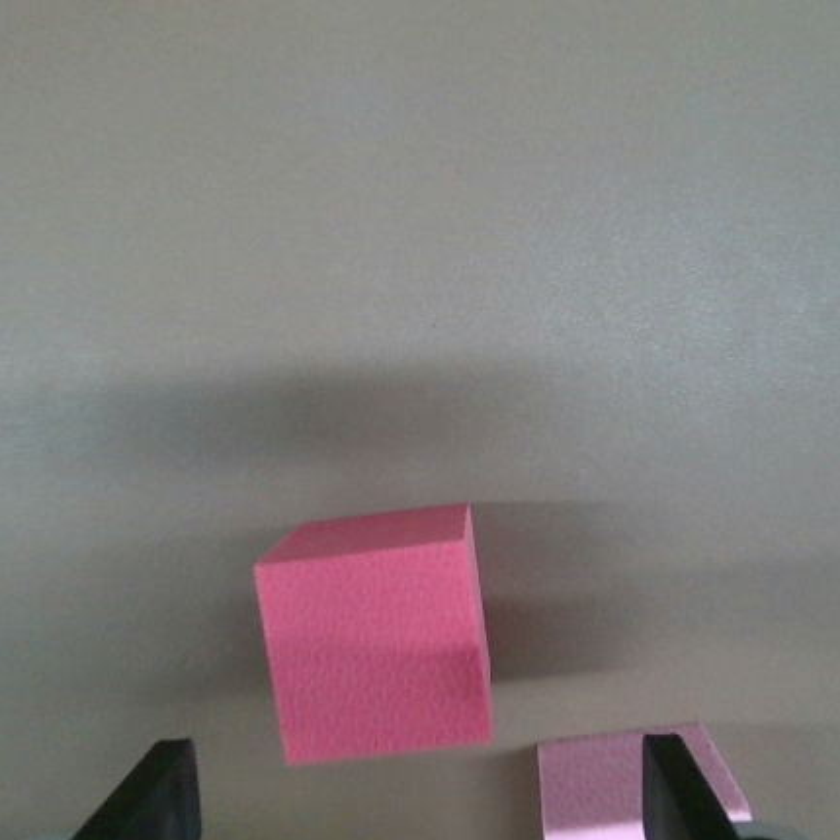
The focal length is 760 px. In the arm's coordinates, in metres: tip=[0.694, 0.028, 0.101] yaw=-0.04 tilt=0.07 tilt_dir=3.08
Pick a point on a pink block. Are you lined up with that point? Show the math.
Pink block: pixel (370, 600)
Spot straight below the gripper: (442, 665)
Gap right in the picture ≈ -0.020 m
Gap up in the picture ≈ 0.019 m
Picture right, in the arm's axes = (cos(yaw), sin(yaw)) = (cos(-0.04), sin(-0.04)) = (0.999, -0.040)
Picture up, in the arm's axes = (-sin(yaw), cos(yaw)) = (0.040, 0.999)
Move = gap right * picture right + gap up * picture up = -0.020 * (0.999, -0.040) + 0.019 * (0.040, 0.999) = (-0.019, 0.020) m
New position = tip + move = (0.694, 0.028) + (-0.019, 0.020) = (0.675, 0.048) m
Length of the move = sqrt((-0.019)^2 + 0.020^2) = 0.028 m
Lined up (within 0.02 m)? 0.028 >= 0.02, so no
